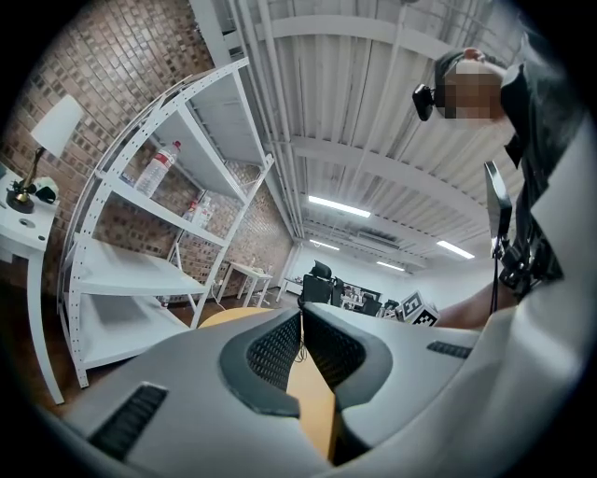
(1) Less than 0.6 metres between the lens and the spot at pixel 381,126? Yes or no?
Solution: No
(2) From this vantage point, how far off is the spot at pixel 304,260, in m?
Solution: Approximately 4.41 metres.
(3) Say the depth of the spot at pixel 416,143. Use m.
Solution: Roughly 1.23 metres.
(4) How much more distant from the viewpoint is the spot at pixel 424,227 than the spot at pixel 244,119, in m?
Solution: Around 1.81 metres, I think.
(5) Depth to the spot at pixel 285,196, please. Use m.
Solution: 2.88 metres from the camera.
